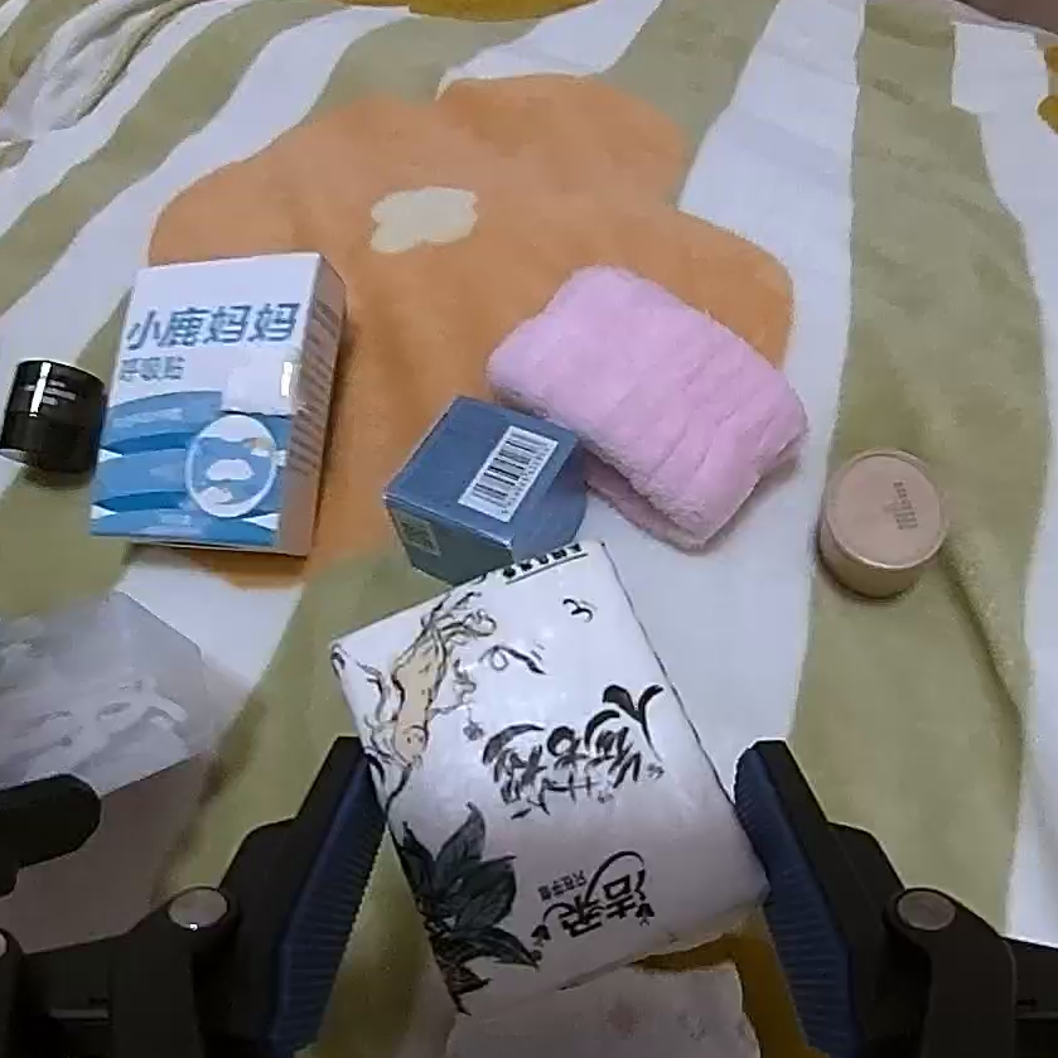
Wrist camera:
the white tissue pack near (564, 831) width (cm): 4.4
the small round tan lid camera range (cm): 18.9
